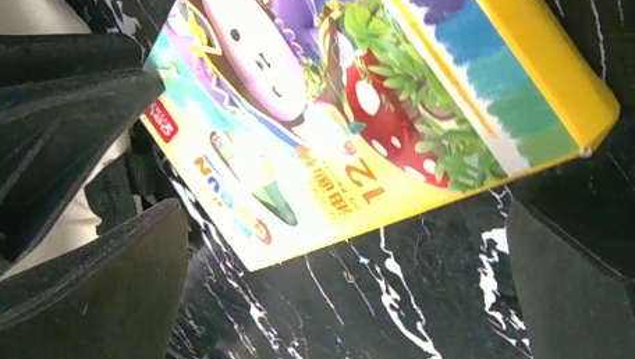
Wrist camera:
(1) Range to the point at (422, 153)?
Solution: 13.8 cm.
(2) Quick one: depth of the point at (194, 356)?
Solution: 50.3 cm.
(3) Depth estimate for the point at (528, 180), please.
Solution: 14.6 cm.
